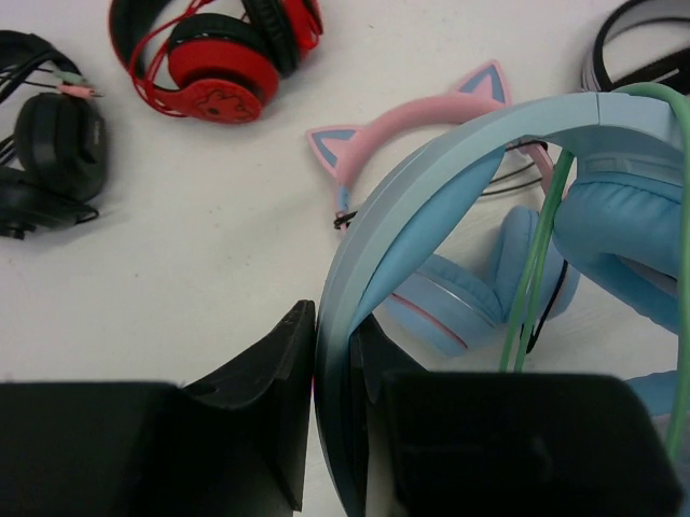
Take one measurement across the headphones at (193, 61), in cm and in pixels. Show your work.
Real size: about 15.3 cm
Edges: (121, 61), (301, 61)
Size in the image = 301 - 121 = 180 px
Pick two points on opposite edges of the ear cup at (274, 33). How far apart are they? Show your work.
Real size: about 2.1 cm
Edges: (265, 38), (290, 25)
Size in the image = sqrt((290 - 265)^2 + (38 - 25)^2) = 28 px
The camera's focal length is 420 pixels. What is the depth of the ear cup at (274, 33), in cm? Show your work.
Distance from the camera = focal length * real size / size in the image = 420 * 2.1 / 28 = 31.5 cm
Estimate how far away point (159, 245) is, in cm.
37.4
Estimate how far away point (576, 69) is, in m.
0.364
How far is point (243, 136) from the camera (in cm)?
38.0
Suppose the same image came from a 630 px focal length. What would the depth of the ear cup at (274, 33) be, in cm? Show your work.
Distance from the camera = focal length * real size / size in the image = 630 * 2.1 / 28 = 47.2 cm
